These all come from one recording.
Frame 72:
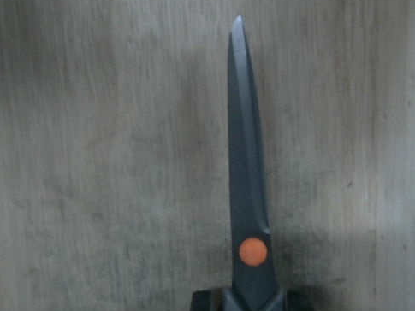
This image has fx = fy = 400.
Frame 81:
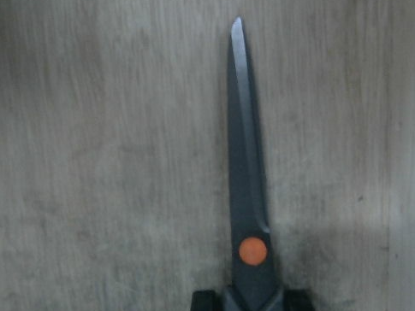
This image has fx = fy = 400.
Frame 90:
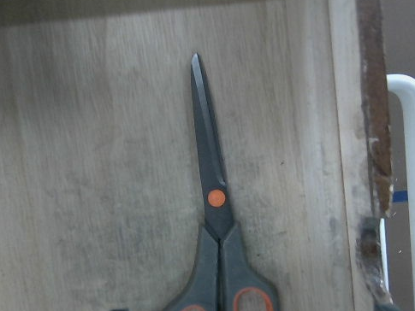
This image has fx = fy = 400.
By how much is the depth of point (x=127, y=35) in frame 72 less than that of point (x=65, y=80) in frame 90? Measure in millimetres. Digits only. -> 68
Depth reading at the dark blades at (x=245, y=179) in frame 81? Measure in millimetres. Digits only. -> 139
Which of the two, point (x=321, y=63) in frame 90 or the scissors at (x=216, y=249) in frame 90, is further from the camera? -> scissors at (x=216, y=249) in frame 90
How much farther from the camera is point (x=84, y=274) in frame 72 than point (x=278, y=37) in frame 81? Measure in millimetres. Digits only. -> 25
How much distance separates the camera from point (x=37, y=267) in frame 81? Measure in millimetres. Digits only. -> 146
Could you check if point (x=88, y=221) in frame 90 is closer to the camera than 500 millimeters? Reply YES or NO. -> YES
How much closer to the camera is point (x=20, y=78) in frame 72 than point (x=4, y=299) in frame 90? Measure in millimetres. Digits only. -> 77
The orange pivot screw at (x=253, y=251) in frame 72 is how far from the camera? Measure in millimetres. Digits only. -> 140
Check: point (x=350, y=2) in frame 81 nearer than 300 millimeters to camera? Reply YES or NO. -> YES
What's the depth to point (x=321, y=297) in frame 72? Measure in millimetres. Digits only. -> 168
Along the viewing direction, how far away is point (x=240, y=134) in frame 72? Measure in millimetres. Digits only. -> 139
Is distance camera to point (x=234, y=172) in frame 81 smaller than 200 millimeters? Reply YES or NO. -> YES
